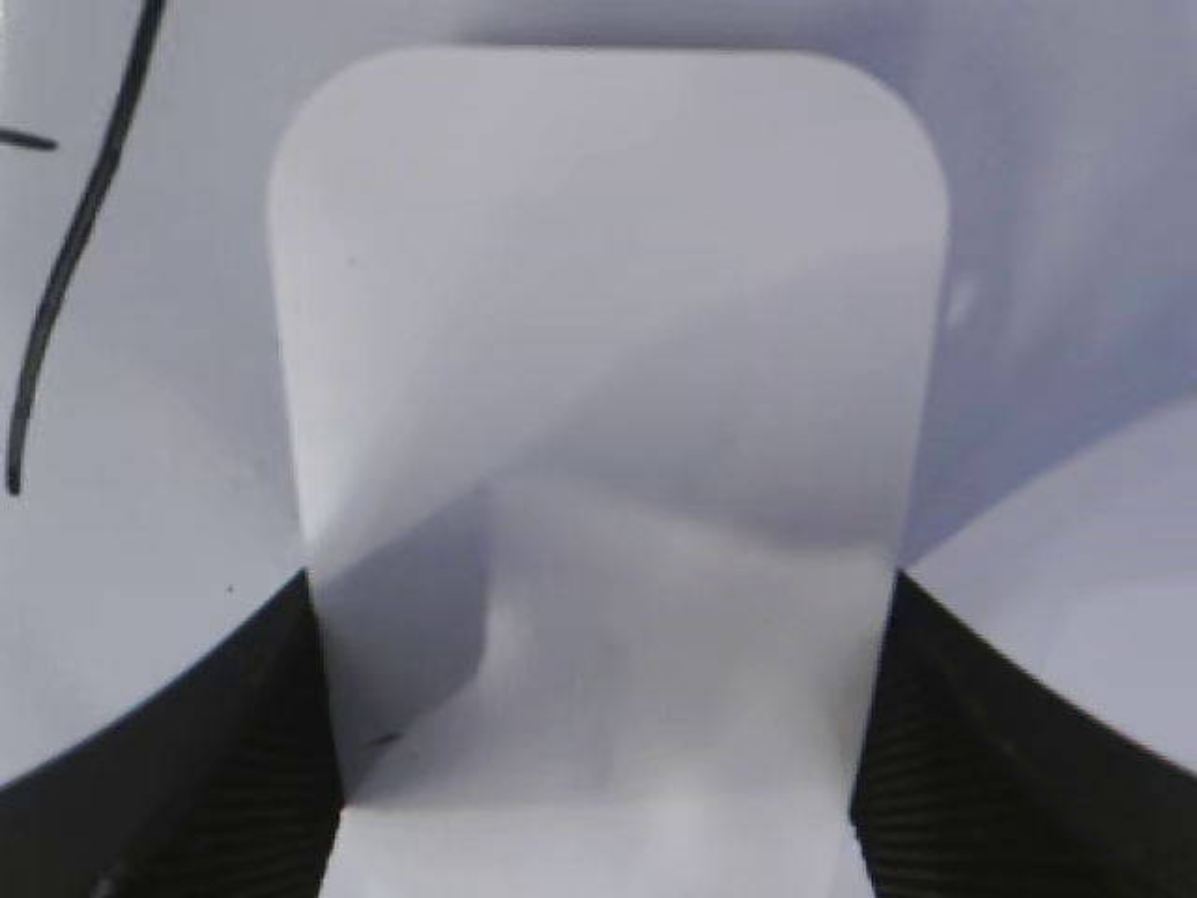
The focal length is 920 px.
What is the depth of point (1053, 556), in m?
0.139
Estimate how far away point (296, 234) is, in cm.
8.9
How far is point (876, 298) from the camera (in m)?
0.092
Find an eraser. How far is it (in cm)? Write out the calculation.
Position in the image: (608, 373)
Edges: (296, 472), (909, 472)
Apparent size = 909 - 296 = 613 px
Physical size ≈ 6.5 cm
Depth = focal length × physical size / apparent size = 920 × 6.5 / 613 = 9.8 cm
